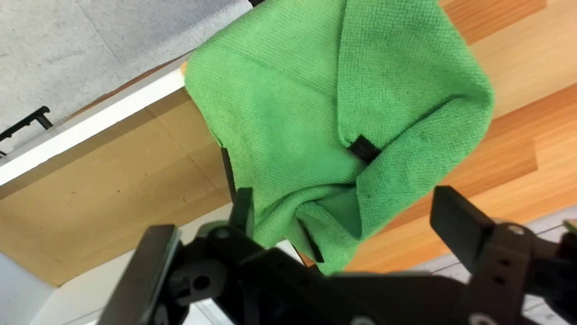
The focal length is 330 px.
Give a pixel on the green rag, and its distance along the optical axis in millimetres. (Use "unknown" if it's out of view.)
Answer: (289, 104), 223 mm
